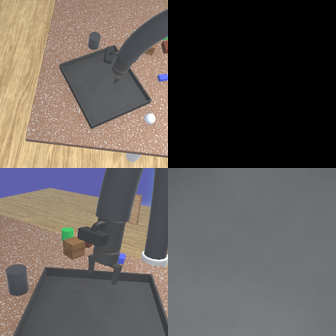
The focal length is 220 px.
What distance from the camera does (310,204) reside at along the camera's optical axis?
0.610 ft

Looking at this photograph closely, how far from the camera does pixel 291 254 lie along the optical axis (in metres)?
0.179

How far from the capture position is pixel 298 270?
0.176m

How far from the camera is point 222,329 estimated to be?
17.0 cm

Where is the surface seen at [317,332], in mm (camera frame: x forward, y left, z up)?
(167, -51, -63)

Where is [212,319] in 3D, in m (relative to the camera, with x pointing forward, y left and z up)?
(0.172, 0.031, -0.054)

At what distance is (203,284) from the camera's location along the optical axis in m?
0.178

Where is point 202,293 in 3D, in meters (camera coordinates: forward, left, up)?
(0.176, 0.040, -0.034)

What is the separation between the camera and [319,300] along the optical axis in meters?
0.171

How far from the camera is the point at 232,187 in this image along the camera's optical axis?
192 mm

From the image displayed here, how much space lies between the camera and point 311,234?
18.1 cm

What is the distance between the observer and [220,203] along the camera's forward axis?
19.0 centimetres
